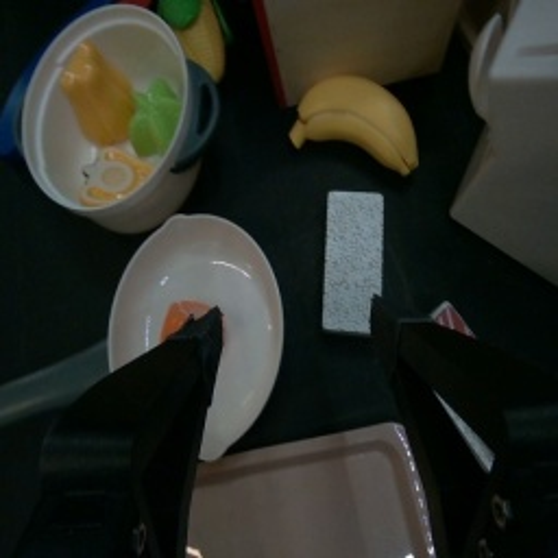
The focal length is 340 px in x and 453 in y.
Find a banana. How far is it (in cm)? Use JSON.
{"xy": [362, 114], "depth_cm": 24.8}
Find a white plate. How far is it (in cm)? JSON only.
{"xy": [210, 260], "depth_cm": 25.6}
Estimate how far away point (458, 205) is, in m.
0.236
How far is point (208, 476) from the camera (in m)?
0.234
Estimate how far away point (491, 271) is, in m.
0.239
